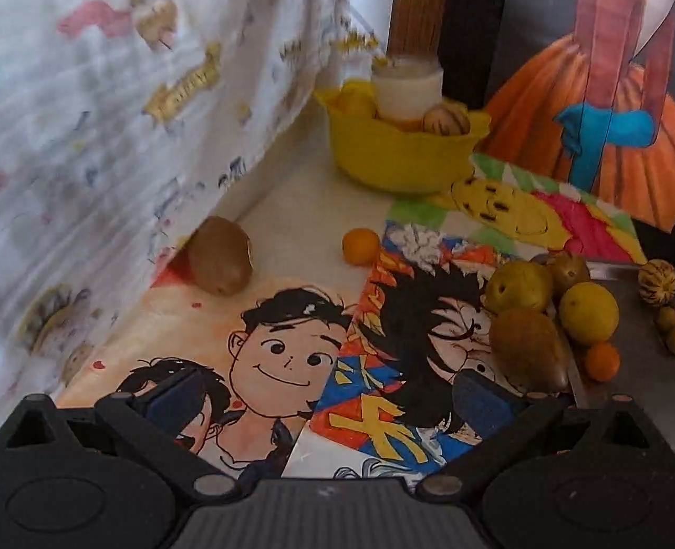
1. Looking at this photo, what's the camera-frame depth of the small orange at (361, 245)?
Approximately 34.3 cm
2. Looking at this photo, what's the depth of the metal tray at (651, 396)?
Approximately 25.4 cm
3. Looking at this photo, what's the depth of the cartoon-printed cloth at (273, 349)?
Approximately 27.4 cm
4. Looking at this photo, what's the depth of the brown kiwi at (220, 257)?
Approximately 28.2 cm
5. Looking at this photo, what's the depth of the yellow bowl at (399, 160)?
Approximately 40.2 cm
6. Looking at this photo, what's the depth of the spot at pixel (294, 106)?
Approximately 37.9 cm
